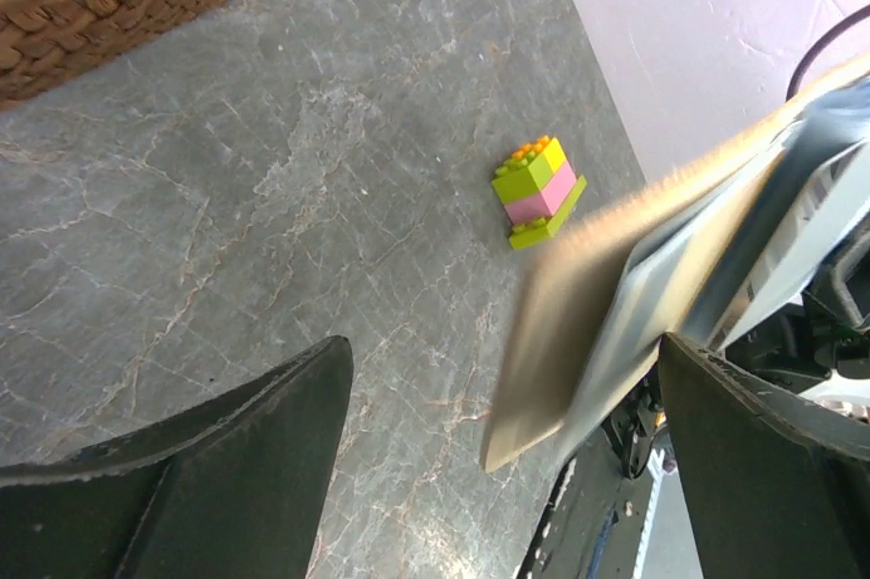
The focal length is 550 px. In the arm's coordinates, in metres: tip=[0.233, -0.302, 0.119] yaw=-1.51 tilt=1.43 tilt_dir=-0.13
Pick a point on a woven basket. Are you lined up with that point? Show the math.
Woven basket: at (52, 23)
Where the gripper would land if it went straight down: (274, 405)
Offset right in the image ~ -0.107 m
Offset up in the image ~ 0.059 m
Image right, in the arm's axes = (cos(yaw), sin(yaw)) = (cos(-1.51), sin(-1.51)) = (0.061, -0.998)
Image up, in the arm's axes = (-sin(yaw), cos(yaw)) = (0.998, 0.061)
Move = offset right * image right + offset up * image up = -0.107 * (0.061, -0.998) + 0.059 * (0.998, 0.061) = (0.052, 0.110) m
Goal = tip + move = (0.233, -0.302) + (0.052, 0.110) = (0.285, -0.192) m
Distance to move = sqrt(0.052**2 + 0.110**2) = 0.122 m
Lined up (within 0.02 m)? 0.122 >= 0.02, so no
